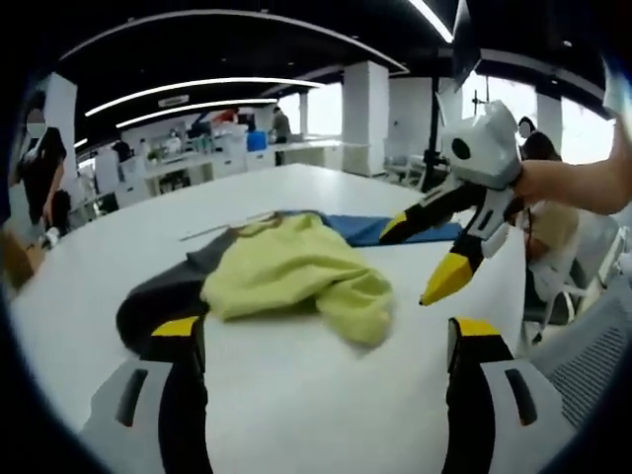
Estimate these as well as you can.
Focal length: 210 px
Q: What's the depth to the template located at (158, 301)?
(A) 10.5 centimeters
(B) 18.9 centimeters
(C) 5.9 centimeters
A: B
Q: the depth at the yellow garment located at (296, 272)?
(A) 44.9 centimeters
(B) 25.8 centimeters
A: B
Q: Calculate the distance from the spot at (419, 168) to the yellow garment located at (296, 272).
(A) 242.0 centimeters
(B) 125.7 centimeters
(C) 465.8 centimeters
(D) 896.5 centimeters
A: A
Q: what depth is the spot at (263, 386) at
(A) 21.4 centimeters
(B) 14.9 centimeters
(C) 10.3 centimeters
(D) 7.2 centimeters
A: B
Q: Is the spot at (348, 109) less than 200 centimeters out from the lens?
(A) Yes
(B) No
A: B
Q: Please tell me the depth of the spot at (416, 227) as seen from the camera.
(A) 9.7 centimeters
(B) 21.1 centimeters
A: B
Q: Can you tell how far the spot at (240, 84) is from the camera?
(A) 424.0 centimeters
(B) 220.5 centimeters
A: A
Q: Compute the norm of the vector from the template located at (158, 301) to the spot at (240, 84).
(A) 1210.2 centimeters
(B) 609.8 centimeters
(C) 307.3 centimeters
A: B
